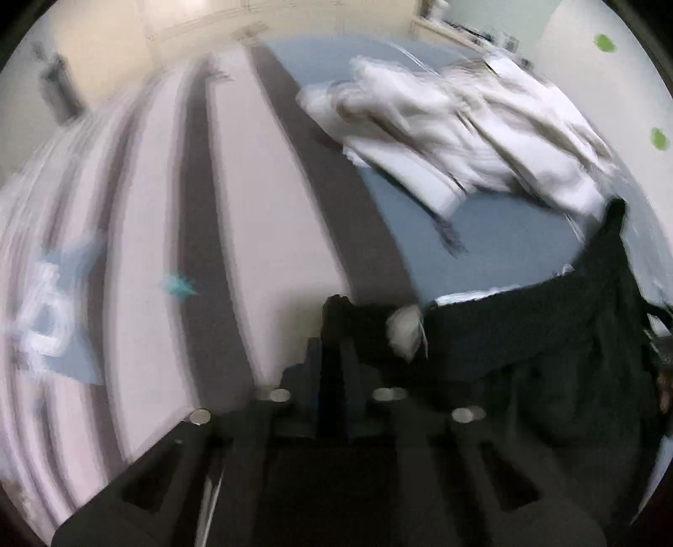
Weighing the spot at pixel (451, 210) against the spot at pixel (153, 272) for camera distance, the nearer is the spot at pixel (153, 272).
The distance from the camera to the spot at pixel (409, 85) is 0.14 m.
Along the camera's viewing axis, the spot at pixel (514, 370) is 0.13 m out.
